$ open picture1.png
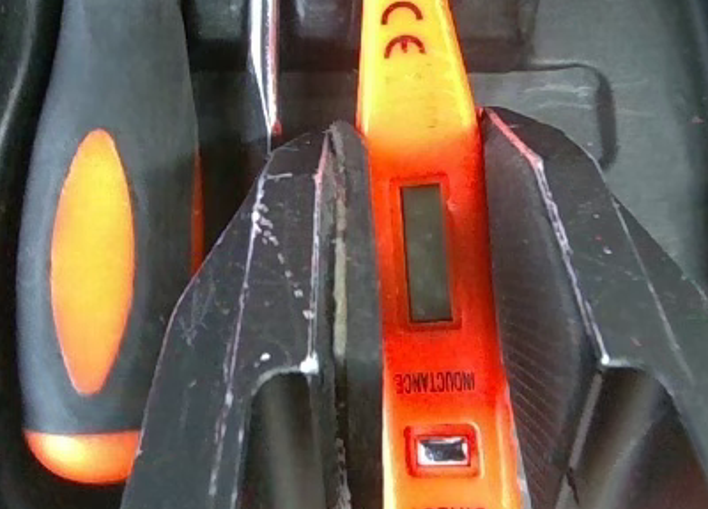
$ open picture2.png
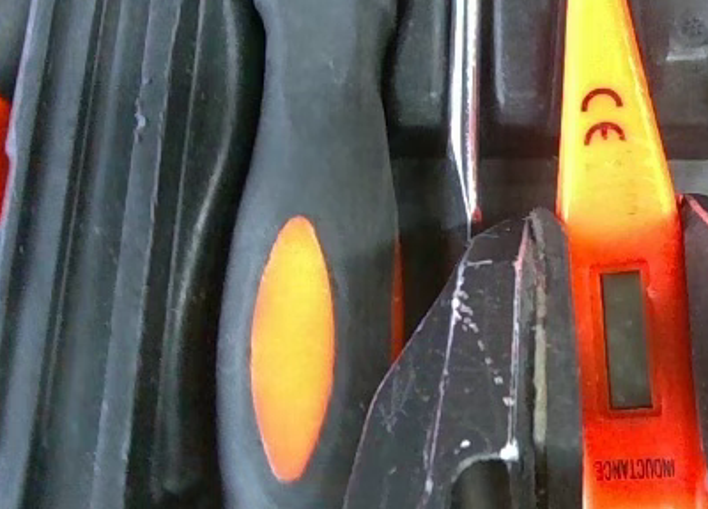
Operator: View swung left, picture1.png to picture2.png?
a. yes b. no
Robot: a.
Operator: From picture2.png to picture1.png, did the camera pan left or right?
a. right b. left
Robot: a.
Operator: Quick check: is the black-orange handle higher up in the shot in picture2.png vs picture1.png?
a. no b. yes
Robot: a.
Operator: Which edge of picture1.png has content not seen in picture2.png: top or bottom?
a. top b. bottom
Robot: b.
